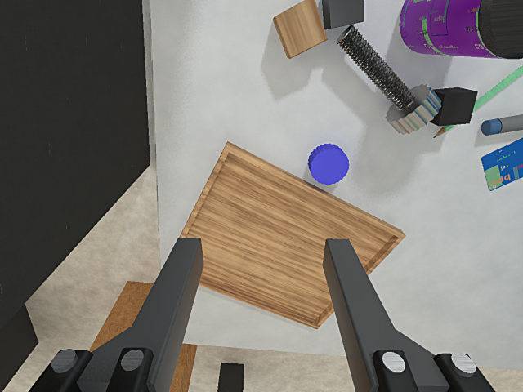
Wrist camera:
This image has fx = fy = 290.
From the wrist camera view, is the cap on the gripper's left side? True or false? False
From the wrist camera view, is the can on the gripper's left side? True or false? False
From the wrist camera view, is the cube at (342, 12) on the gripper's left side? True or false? False
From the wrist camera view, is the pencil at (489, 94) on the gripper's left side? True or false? False
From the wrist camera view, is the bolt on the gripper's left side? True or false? False
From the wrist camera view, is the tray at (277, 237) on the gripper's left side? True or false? False
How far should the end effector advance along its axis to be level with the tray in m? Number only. 0.235
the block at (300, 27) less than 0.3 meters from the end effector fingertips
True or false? True
